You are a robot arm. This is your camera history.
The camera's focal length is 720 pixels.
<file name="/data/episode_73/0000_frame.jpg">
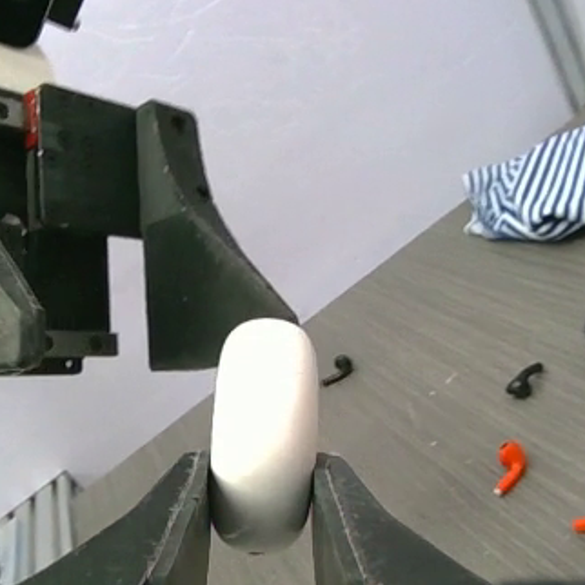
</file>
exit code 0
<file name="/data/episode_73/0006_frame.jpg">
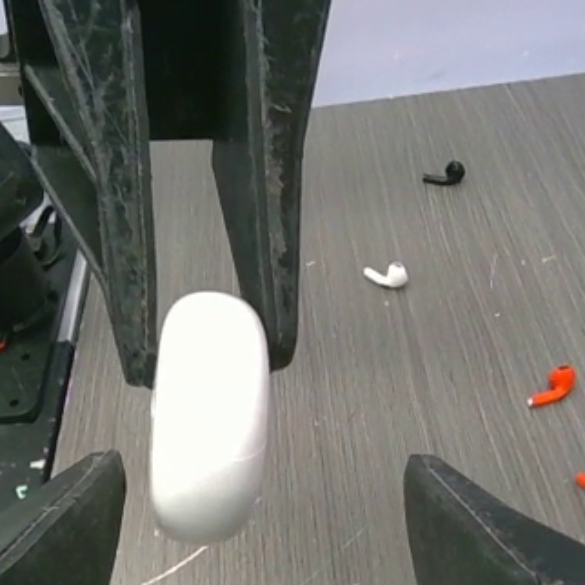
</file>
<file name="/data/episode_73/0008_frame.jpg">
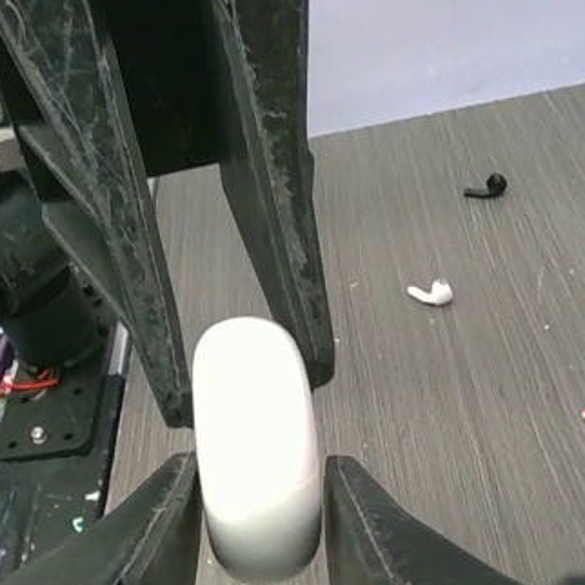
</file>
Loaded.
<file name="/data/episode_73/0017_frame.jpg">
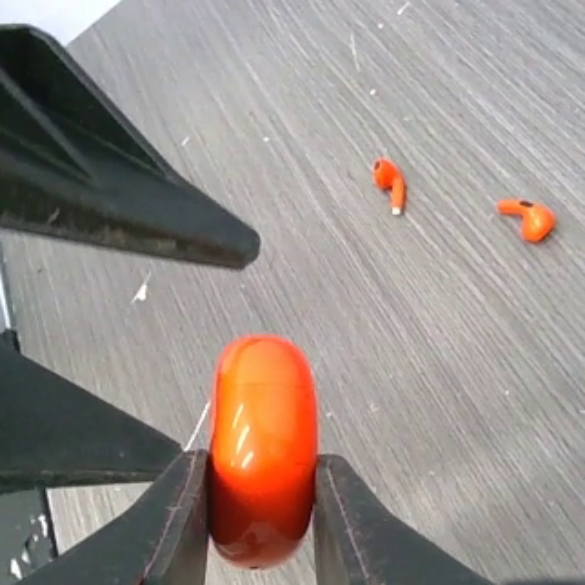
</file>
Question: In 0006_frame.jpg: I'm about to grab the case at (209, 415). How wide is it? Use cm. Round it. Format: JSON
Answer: {"answer_cm": 2}

